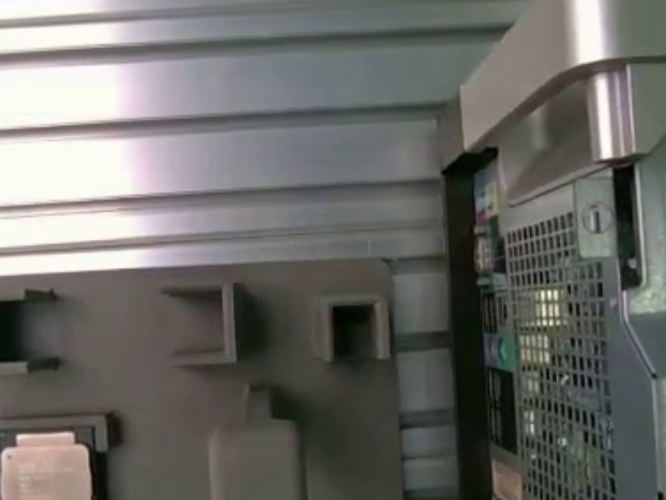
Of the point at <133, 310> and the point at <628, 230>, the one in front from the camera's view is the point at <628, 230>.
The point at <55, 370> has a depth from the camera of 33.7 centimeters.
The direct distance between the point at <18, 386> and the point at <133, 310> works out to 6.9 centimeters.
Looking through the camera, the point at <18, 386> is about 33.5 centimeters away.
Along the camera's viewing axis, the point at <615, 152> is 20.8 centimeters out.
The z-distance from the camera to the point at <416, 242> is 36.5 centimeters.
